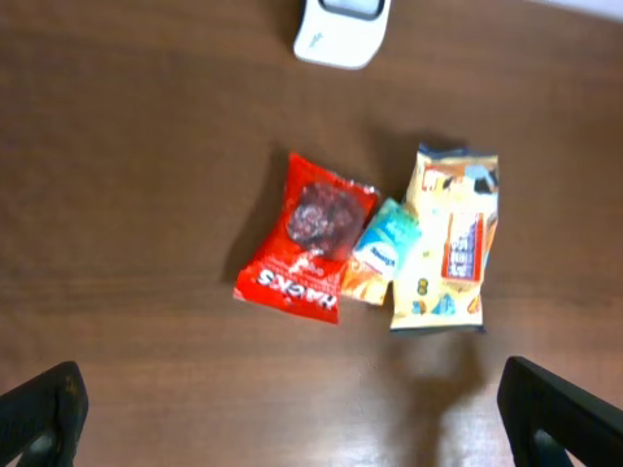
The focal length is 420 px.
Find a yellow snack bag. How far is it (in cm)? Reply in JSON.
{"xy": [452, 200], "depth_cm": 47.5}
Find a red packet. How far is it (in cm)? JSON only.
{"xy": [290, 278], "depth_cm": 43.9}
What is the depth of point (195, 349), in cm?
44.1
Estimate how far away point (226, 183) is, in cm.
45.8
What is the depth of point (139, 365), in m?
0.42
